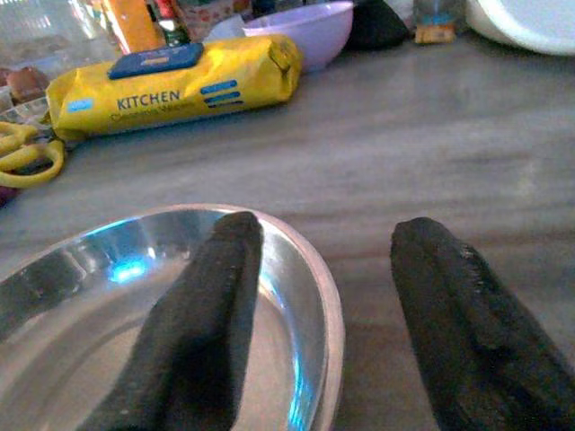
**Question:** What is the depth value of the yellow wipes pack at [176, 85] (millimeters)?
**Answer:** Approximately 327 millimeters

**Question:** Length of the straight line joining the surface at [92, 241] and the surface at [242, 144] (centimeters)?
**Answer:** Approximately 14.8 centimeters

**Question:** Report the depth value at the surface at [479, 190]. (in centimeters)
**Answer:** Approximately 19.3 centimeters

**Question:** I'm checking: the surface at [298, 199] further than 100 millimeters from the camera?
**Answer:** Yes

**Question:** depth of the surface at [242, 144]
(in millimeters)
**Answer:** Approximately 301 millimeters

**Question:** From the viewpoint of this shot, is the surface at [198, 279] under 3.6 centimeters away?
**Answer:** No

